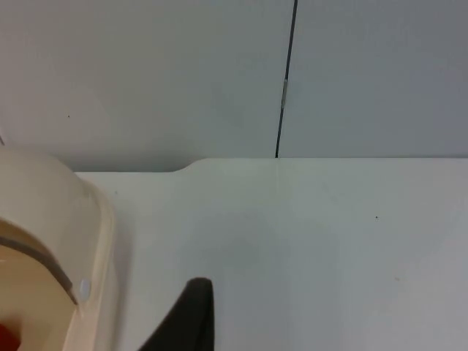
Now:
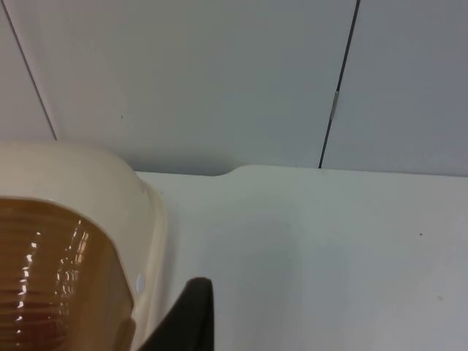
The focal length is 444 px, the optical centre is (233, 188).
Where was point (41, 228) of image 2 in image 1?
out of view
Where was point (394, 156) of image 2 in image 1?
[348, 141]
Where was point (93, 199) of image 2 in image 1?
[23, 206]
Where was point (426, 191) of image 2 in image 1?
[381, 174]
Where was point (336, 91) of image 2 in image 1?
[285, 80]
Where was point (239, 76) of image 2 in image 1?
[185, 69]
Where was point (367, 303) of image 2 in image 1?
[325, 289]
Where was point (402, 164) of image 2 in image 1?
[356, 149]
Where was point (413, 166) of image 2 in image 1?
[367, 150]
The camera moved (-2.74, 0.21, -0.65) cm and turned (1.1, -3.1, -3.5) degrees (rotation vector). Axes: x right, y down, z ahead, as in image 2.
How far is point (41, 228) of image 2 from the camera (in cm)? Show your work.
In image 1: out of view, so can't triangulate
Depth ≈ 29.7 cm
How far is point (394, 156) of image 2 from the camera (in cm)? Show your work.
In image 1: (348, 141)
Lens distortion: small
With the camera's turn undone = (348, 141) rotated by (-1.1, 3.1, 3.5) degrees = (376, 157)
Parallax in x = 376 − 394 = -18 px
Pixels from centre = 376 − 233 = 143 px
Depth = (focal length × move right − pixels from centre × move ahead) ÷ parallax = (444 × (-2.74) − 143 × (-0.65)) ÷ (-18) = (-1216.56 − (-92.95)) ÷ (-18) = -1123.61 ÷ (-18) = 62.4 cm
